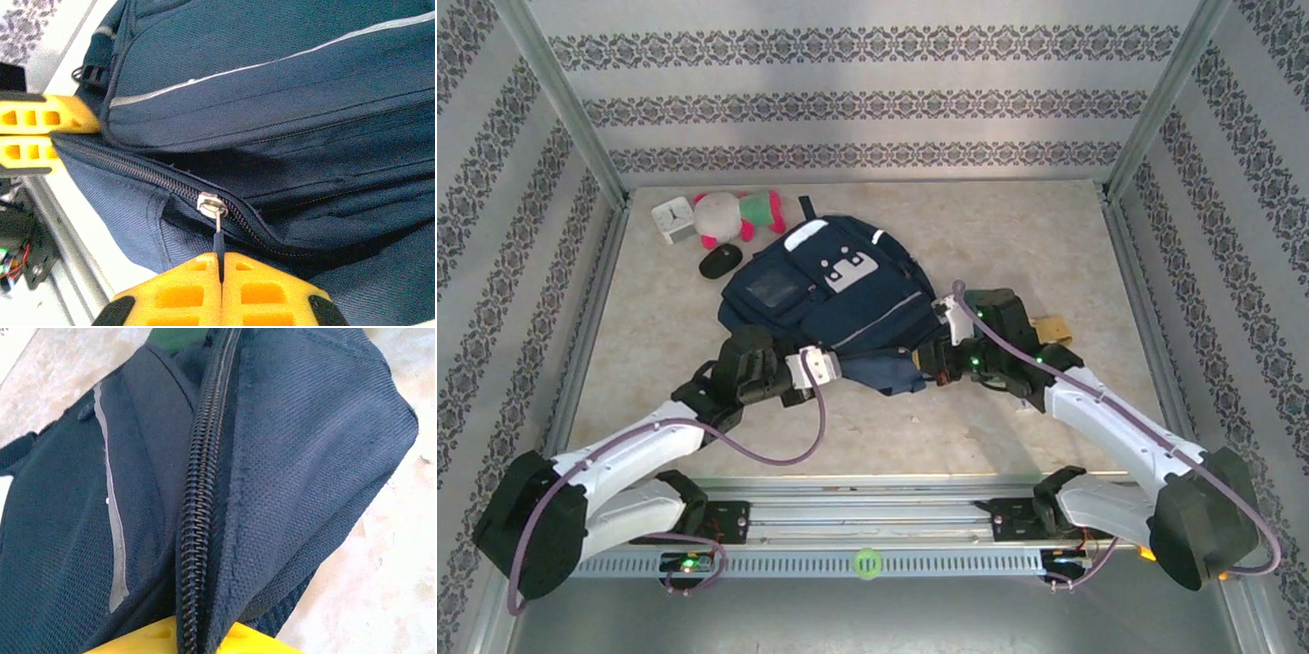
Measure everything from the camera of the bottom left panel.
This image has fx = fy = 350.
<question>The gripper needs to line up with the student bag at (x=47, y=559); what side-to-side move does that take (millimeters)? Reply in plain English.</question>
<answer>Approximately 71 millimetres left.</answer>
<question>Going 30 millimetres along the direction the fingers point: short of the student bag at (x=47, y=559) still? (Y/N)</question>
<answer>Y</answer>
